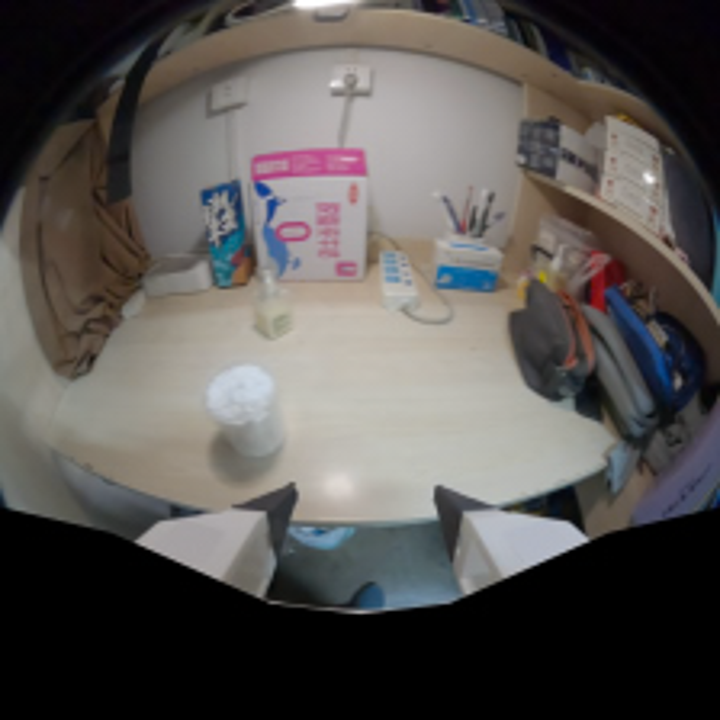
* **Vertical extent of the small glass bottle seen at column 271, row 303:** 10.7 cm
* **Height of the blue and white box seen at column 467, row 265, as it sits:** 9.8 cm
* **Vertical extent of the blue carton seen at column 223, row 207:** 21.9 cm
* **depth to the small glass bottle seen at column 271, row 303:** 39.5 cm
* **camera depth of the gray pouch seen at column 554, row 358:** 32.5 cm
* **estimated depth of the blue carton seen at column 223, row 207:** 43.2 cm
